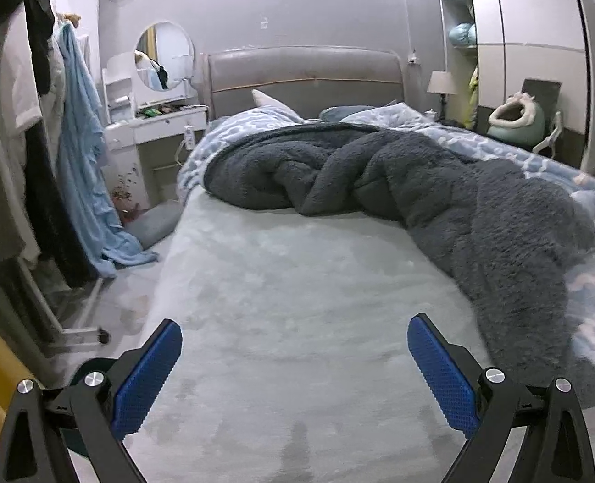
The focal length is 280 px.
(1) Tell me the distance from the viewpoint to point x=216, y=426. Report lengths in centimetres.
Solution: 19.5 centimetres.
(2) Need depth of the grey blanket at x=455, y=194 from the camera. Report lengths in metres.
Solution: 0.373 metres.
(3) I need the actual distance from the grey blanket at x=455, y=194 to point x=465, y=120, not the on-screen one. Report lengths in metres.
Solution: 2.463 metres.
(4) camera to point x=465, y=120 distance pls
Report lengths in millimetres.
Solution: 2136 millimetres.
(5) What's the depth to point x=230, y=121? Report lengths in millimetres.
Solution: 1196 millimetres.
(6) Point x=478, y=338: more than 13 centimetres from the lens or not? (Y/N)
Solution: Y.
